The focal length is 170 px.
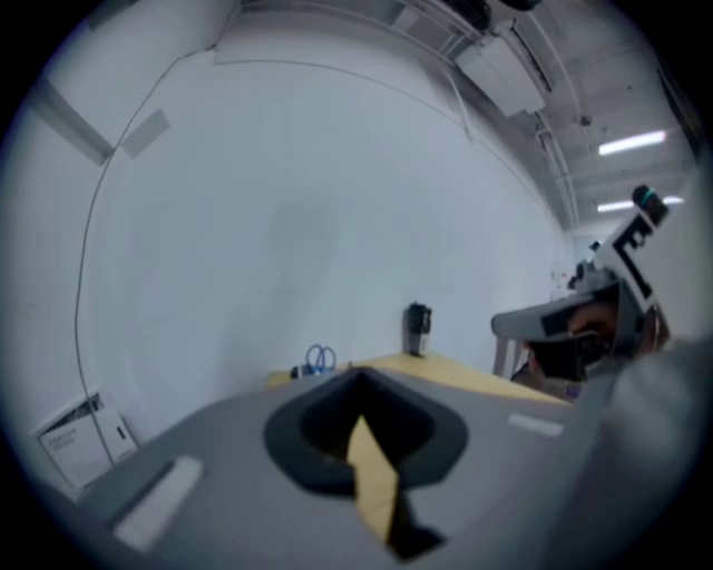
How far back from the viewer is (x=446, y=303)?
0.707m

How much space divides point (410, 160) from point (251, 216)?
675 millimetres

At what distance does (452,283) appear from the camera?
0.721 meters

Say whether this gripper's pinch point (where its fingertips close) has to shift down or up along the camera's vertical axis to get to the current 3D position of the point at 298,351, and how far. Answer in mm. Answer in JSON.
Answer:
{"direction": "down", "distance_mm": 149}

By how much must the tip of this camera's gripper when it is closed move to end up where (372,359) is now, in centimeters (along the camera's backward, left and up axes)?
(-45.7, -4.4, -21.0)

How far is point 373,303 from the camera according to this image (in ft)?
1.867

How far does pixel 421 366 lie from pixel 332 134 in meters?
0.874

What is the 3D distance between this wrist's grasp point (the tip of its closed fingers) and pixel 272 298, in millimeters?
421

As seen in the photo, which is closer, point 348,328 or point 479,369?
point 348,328

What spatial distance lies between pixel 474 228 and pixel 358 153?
71.1 cm

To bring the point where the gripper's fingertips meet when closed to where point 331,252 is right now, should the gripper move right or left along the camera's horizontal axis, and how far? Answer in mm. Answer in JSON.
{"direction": "left", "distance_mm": 90}

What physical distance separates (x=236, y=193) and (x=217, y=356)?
48.2 centimetres

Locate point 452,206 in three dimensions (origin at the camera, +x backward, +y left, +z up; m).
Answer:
(-0.723, -0.469, 0.390)

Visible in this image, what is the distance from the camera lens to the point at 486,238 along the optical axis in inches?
33.14

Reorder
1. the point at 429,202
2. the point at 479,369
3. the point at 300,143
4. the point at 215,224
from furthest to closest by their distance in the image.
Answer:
1. the point at 479,369
2. the point at 429,202
3. the point at 300,143
4. the point at 215,224

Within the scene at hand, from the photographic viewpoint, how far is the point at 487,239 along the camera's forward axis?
2.776ft

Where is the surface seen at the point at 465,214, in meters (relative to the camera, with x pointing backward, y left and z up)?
(-0.761, -0.565, 0.375)

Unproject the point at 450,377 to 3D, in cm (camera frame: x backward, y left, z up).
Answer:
(-40.8, -26.4, -26.5)

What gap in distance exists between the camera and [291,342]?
1.537ft

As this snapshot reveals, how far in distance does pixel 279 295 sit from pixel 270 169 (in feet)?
1.284

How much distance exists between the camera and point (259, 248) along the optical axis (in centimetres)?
42.9

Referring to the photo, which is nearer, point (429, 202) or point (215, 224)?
point (215, 224)

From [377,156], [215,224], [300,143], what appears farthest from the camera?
[377,156]

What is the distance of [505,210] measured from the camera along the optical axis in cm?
97.9

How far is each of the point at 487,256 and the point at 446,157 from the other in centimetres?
61.0

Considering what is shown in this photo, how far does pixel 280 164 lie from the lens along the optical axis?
43.5cm
